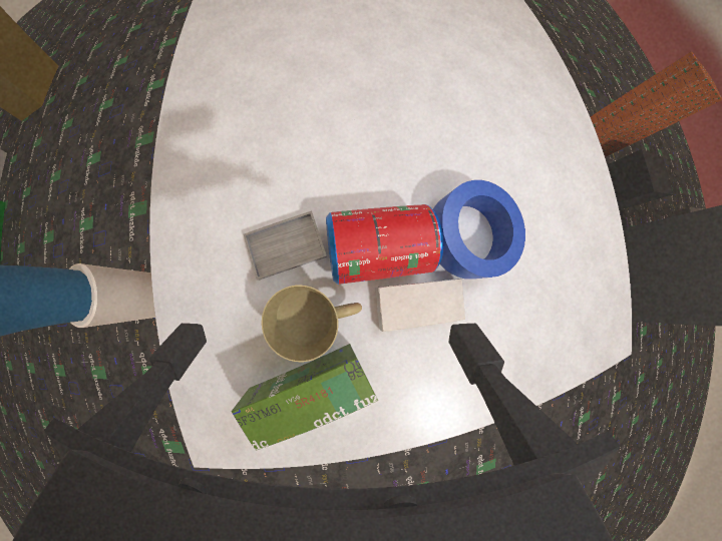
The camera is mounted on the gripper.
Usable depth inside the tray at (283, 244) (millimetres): 10 mm
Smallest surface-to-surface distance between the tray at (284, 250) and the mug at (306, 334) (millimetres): 24 mm
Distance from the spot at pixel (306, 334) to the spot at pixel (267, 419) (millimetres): 109 mm
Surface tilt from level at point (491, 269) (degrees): 0°
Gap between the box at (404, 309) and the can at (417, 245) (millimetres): 11 mm
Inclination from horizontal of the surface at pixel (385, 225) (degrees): 17°
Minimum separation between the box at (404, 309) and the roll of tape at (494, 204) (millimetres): 4 mm
